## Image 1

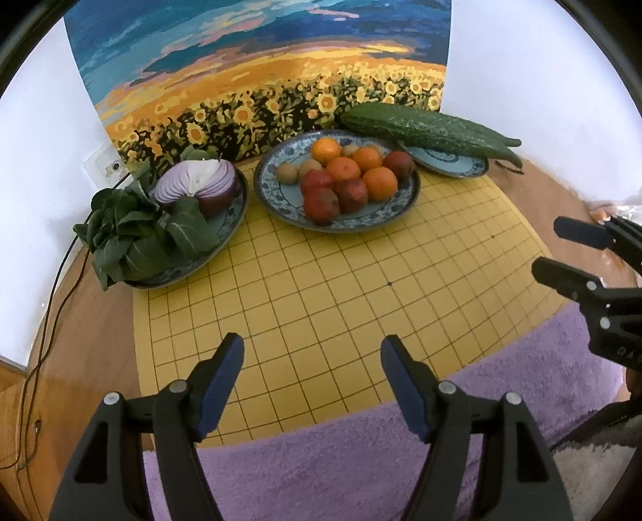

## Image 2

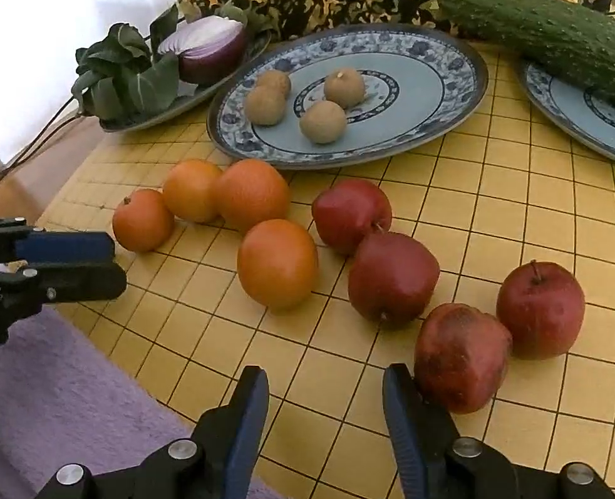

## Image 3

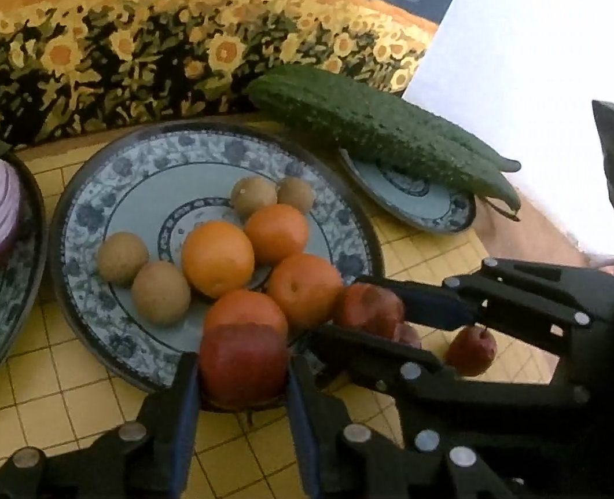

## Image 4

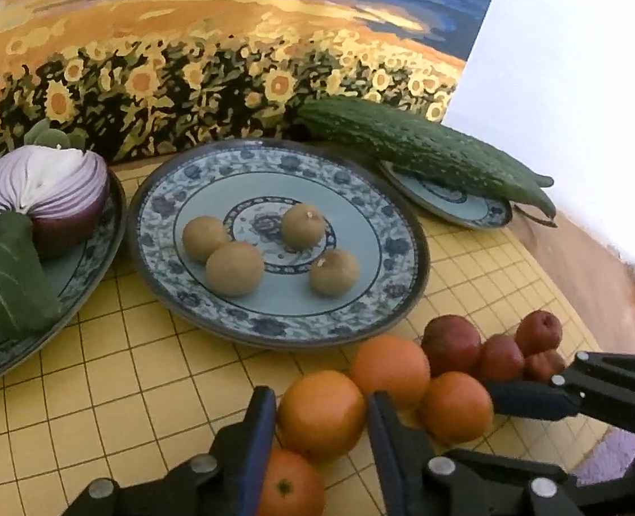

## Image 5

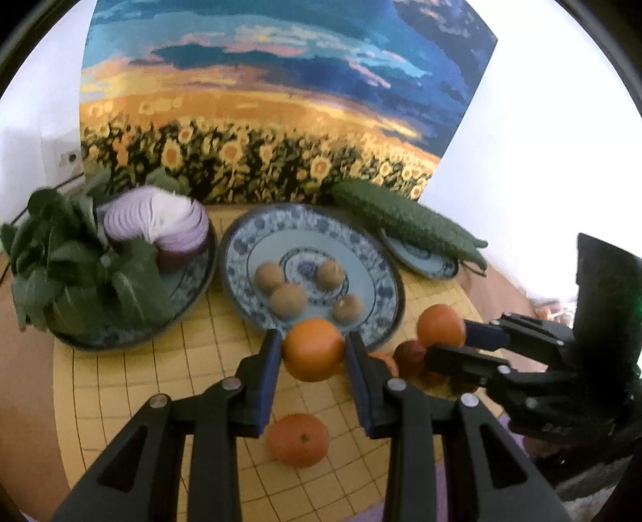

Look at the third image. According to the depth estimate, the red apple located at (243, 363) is 10.0 centimeters from the camera.
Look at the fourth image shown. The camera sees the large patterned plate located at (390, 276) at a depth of 19.4 centimeters.
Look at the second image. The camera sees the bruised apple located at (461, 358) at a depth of 9.5 centimeters.
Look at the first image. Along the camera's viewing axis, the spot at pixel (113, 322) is 19.4 centimeters out.
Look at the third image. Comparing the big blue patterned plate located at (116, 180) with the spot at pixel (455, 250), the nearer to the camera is the big blue patterned plate located at (116, 180).
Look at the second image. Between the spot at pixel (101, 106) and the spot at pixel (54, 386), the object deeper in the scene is the spot at pixel (101, 106).
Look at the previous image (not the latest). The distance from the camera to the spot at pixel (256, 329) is 14.4 centimeters.
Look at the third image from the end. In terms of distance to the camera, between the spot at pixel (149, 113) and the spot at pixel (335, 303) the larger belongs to the spot at pixel (149, 113).
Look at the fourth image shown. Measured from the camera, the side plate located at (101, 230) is 16.4 centimeters away.
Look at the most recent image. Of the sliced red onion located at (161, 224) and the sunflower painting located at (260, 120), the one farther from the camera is the sunflower painting.
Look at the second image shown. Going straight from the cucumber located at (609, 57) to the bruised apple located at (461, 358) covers 18.4 centimeters.
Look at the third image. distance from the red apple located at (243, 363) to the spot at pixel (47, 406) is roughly 9.5 centimeters
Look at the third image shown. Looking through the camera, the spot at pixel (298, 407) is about 9.3 centimeters away.
